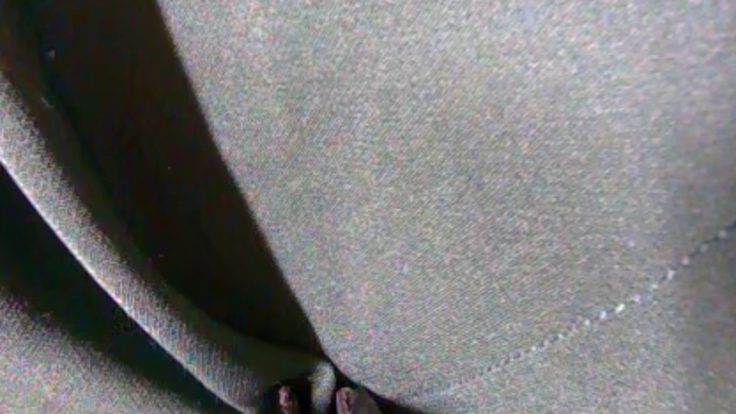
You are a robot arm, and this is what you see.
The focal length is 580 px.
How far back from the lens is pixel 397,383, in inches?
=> Roughly 3 inches
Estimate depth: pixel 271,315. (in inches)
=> Roughly 4 inches
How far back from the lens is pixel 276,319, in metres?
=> Roughly 0.09 metres
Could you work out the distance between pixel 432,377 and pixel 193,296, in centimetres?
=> Roughly 4 centimetres
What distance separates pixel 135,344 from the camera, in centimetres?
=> Roughly 10 centimetres
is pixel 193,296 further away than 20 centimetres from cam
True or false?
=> False
